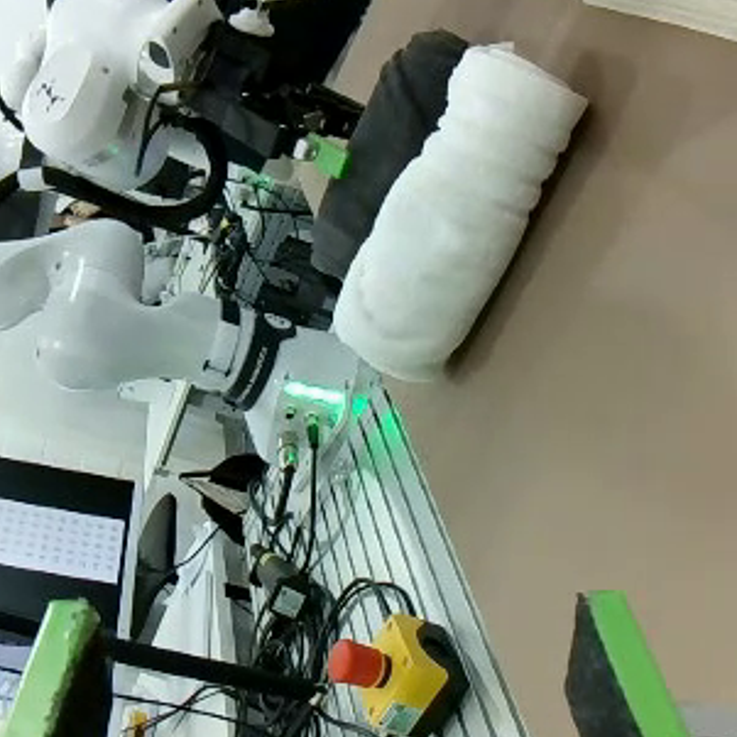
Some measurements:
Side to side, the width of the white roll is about 84 mm.
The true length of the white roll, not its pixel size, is 206 mm.
